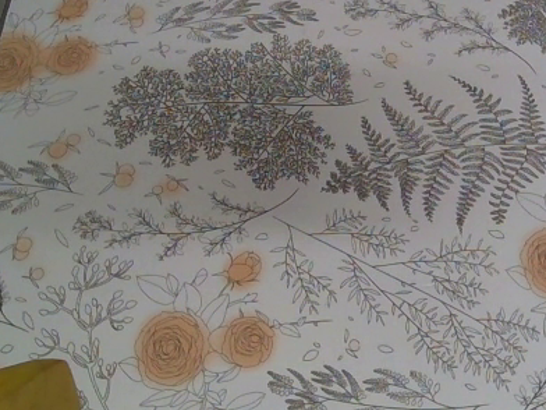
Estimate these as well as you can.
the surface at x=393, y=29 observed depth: 349 millimeters
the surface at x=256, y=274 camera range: 308 millimeters
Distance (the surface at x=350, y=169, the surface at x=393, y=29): 104 millimeters
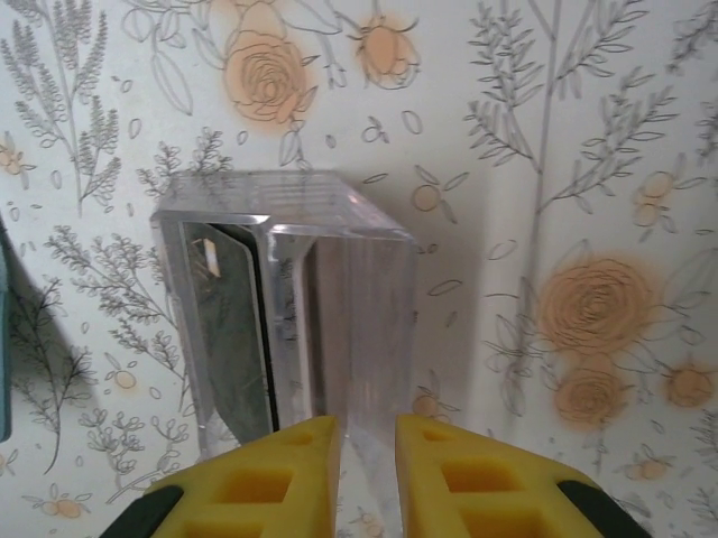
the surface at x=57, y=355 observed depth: 185 millimeters
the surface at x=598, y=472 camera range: 195 millimeters
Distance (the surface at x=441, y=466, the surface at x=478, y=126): 109 millimeters
